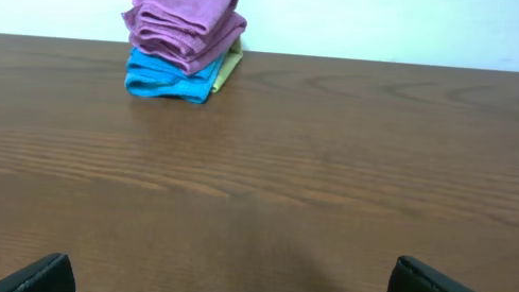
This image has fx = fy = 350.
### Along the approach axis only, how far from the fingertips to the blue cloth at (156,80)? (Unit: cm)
37.6 cm.

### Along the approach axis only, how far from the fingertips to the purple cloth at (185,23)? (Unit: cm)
35.8 cm.

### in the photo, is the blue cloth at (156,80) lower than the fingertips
No.

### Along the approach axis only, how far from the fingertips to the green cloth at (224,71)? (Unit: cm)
44.1 cm.

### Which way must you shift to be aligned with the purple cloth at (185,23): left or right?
Left.

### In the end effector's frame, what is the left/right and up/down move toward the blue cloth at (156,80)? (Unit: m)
0.095 m left / 0.043 m down.

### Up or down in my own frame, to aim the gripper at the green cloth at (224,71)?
Down.

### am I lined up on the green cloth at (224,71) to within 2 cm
No.

